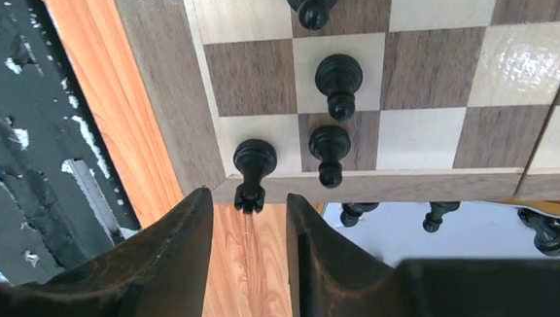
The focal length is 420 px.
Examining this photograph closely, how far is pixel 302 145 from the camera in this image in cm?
16.5

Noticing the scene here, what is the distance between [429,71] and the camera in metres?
0.140

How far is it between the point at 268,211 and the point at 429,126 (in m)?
0.108

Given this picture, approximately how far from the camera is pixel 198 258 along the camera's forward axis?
12.4 centimetres

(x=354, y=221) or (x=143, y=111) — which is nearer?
(x=143, y=111)

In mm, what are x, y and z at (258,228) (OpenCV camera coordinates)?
(-13, 41, 247)

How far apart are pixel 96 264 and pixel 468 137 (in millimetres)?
134

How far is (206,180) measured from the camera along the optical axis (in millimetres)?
183

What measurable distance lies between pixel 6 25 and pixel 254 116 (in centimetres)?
10.9

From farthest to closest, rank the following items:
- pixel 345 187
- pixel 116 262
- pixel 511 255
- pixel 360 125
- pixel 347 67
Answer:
pixel 511 255 → pixel 345 187 → pixel 360 125 → pixel 347 67 → pixel 116 262

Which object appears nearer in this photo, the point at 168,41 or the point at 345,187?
the point at 168,41

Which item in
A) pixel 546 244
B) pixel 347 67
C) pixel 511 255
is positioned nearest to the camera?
pixel 347 67

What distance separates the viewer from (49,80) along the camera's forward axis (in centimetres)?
18.1

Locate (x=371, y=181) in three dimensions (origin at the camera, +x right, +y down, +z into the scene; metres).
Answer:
(0.038, 0.009, 0.177)

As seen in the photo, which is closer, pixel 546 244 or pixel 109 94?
pixel 109 94

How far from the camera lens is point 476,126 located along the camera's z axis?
0.155m

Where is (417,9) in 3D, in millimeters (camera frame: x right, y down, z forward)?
(41, -45, 125)

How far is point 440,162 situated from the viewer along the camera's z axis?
0.168 metres

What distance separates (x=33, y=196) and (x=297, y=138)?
16.8 cm

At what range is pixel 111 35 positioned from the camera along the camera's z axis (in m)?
0.164

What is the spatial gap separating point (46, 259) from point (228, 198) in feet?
0.528

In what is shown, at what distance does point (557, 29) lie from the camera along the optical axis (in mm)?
128
